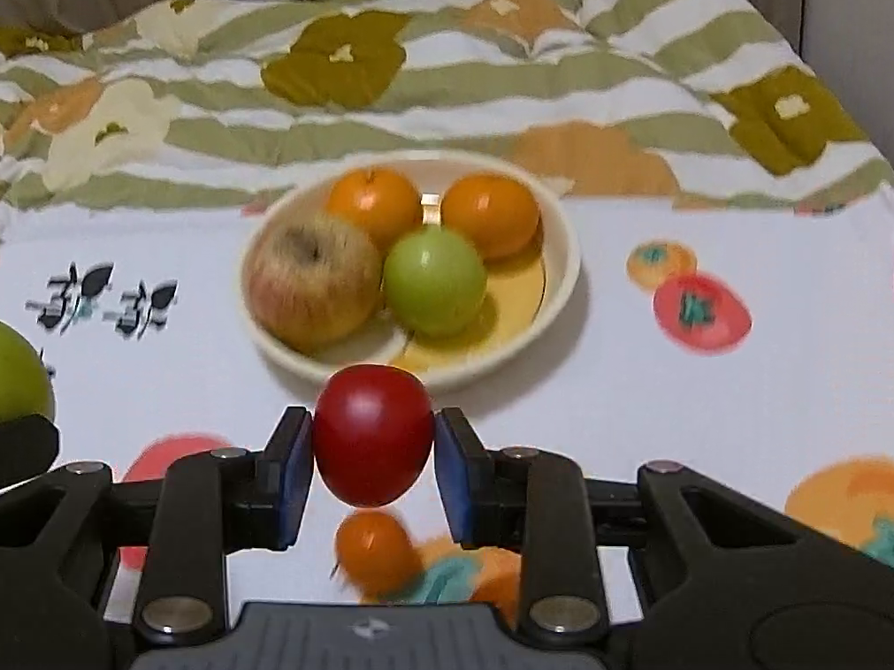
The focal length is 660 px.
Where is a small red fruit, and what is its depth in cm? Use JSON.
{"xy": [374, 436], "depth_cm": 13.2}
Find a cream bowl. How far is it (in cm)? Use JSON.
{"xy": [562, 272], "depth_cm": 34.4}
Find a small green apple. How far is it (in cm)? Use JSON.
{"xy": [434, 285], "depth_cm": 33.2}
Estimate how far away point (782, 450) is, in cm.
26.7
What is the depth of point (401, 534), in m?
0.25
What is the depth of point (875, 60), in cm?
87.7
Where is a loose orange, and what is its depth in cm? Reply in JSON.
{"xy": [377, 551], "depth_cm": 24.5}
